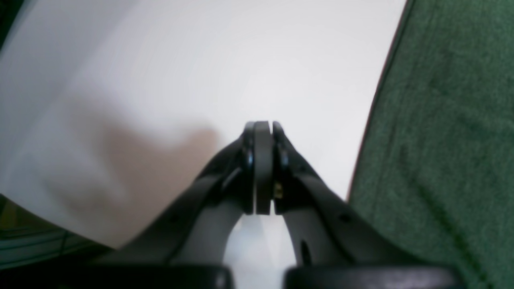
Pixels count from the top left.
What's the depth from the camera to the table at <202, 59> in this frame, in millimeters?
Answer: around 215 mm
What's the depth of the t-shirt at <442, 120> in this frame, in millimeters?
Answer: around 156 mm
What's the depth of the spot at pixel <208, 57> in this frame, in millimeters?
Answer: around 214 mm
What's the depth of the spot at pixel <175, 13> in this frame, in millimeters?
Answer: around 232 mm
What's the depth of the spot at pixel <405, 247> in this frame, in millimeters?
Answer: around 151 mm
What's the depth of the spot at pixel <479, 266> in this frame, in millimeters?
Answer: around 139 mm
